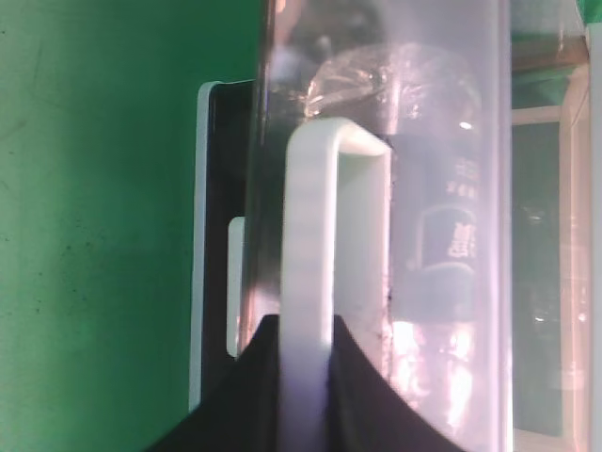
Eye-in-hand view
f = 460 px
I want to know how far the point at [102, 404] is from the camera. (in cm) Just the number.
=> 30.2
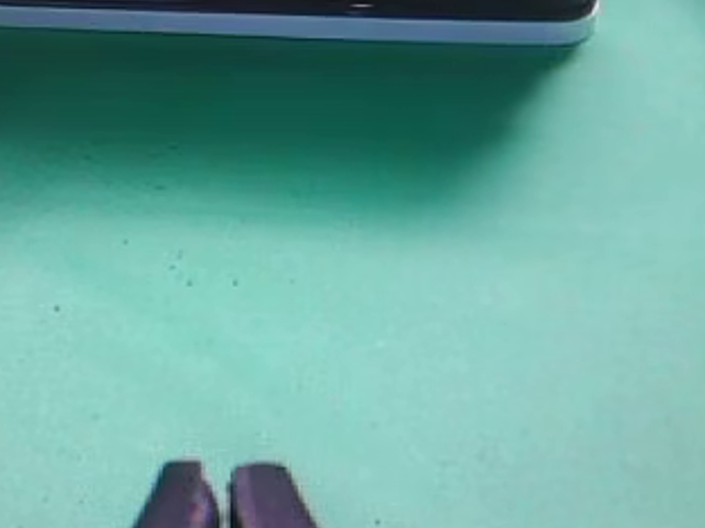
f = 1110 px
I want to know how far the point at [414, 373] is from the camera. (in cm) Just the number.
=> 30.7
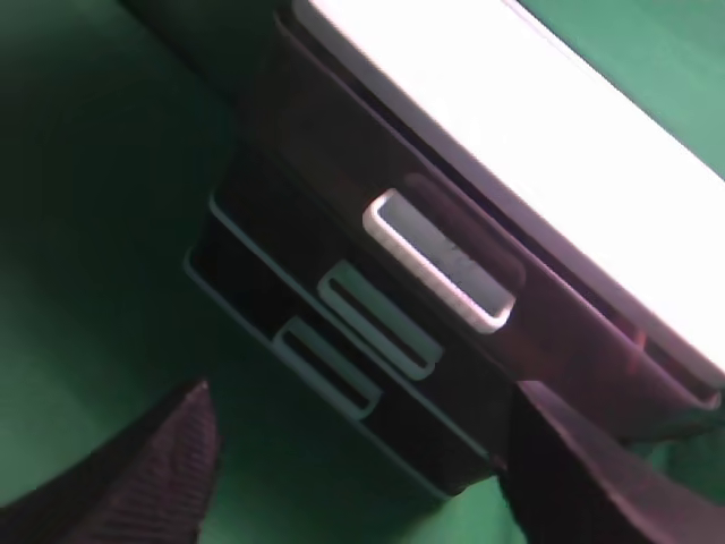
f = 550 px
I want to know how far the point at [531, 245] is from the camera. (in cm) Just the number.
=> 29.3
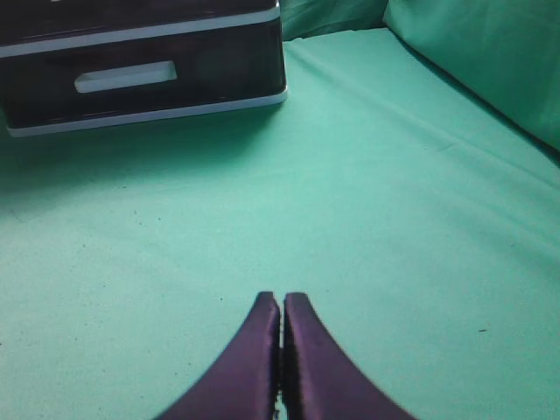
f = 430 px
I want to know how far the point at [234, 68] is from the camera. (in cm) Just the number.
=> 43.1
